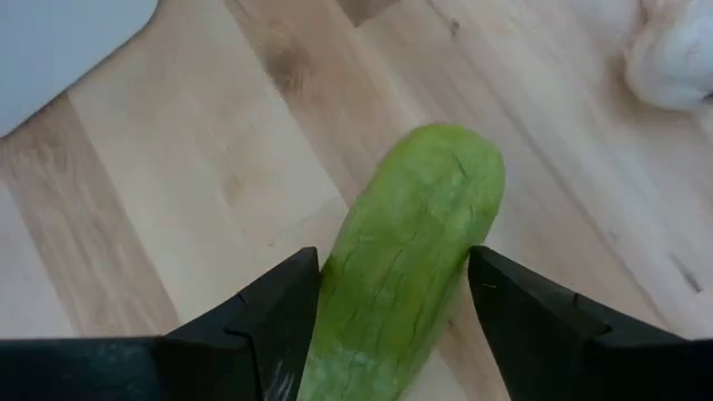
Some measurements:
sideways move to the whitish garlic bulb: Right by 0.087 meters
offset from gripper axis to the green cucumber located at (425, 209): Right by 0.008 meters and up by 0.016 meters
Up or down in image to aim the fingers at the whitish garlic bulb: Up
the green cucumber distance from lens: 0.106 meters
